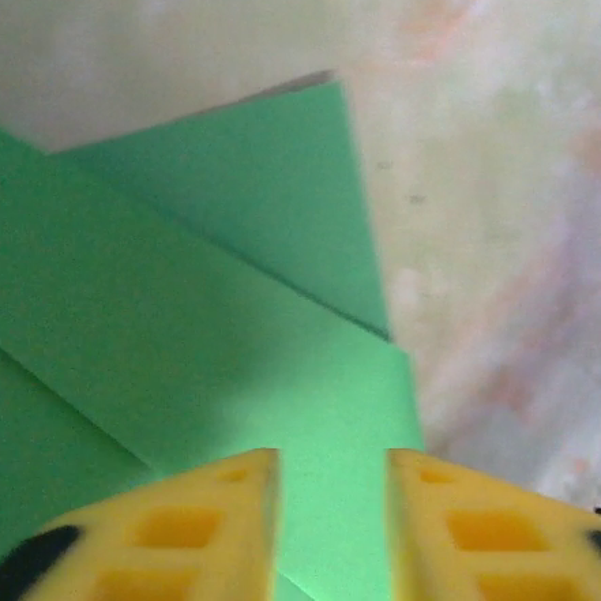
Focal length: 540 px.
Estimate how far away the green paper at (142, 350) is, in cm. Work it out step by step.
Real span ≈ 3.5 cm
Edges: (88, 418), (222, 251)
Apparent span = √((222 − 88)² + (418 − 251)²) = 214 px
Distance = focal length × real span / apparent span = 540 × 3.5 / 214 = 8.8 cm
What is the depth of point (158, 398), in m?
0.094
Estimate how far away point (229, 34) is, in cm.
8.9
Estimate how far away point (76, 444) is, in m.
0.085
